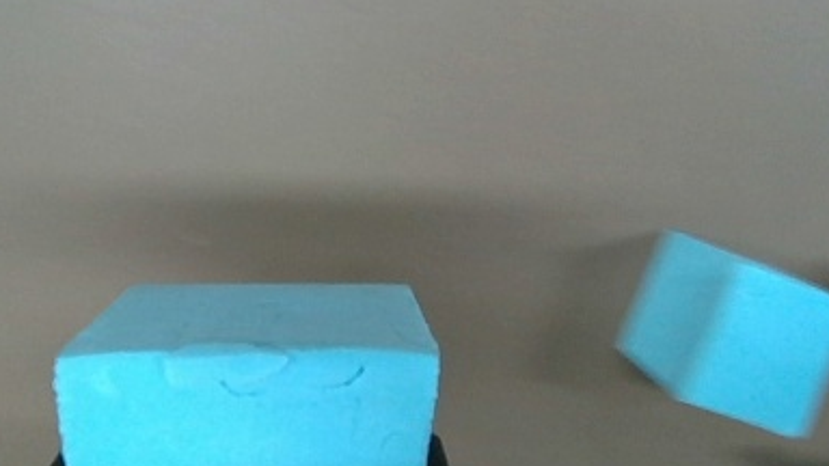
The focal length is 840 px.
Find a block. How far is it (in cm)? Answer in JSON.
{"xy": [728, 333], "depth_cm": 33.7}
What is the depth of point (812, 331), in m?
0.340
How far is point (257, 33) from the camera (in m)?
0.365
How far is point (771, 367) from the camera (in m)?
0.341
